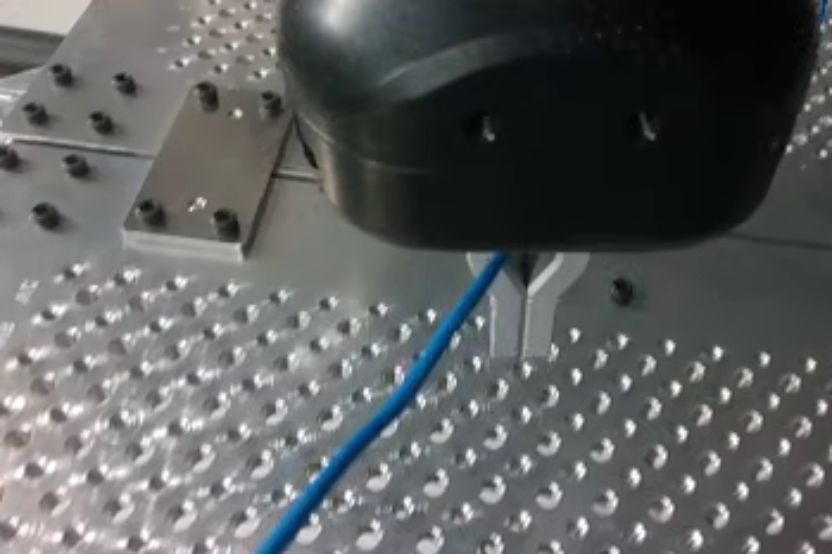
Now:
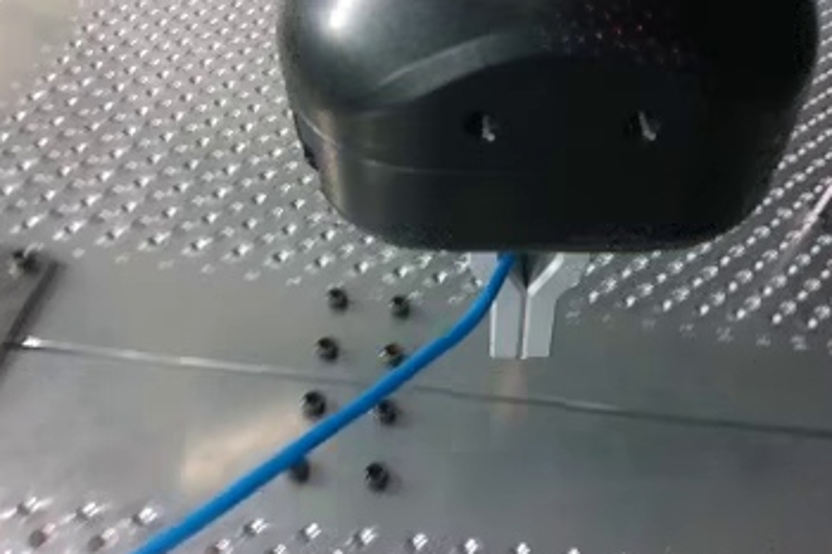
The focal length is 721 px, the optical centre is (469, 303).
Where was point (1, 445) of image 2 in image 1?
[288, 256]
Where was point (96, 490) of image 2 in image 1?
[379, 295]
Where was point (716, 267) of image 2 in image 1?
out of view
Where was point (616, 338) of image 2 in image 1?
[815, 187]
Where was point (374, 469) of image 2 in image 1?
[617, 287]
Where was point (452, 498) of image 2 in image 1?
[689, 314]
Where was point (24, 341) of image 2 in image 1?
[285, 173]
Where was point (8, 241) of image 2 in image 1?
[247, 89]
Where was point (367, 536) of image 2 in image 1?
[620, 341]
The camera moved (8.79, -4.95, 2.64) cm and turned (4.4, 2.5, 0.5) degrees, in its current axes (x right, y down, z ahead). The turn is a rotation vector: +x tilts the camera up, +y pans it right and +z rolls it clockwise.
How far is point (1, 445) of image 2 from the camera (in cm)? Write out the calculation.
Same point in image 1: (288, 256)
Lens distortion: small
With the camera's turn undone = (288, 256) rotated by (-4.4, -2.5, -0.5) degrees = (254, 313)
Parallax in x = 254 - 1 = 253 px
Pixels from centre = 254 - 469 = -215 px
Depth = (focal length × move right - pixels from centre × move ahead) / parallax = (721 × 8.79 - (-215) × 2.64) / 253 = (6337.59 - (-567.6)) / 253 = 6905.19 / 253 = 27.3 cm
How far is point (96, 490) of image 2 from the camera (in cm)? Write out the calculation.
Same point in image 1: (379, 295)
Lens distortion: small
With the camera's turn undone = (379, 295) rotated by (-4.4, -2.5, -0.5) degrees = (347, 352)
Parallax in x = 347 - 96 = 251 px
Pixels from centre = 347 - 469 = -122 px
Depth = (focal length × move right - pixels from centre × move ahead) / parallax = (721 × 8.79 - (-122) × 2.64) / 251 = (6337.59 - (-322.08)) / 251 = 6659.67 / 251 = 26.5 cm
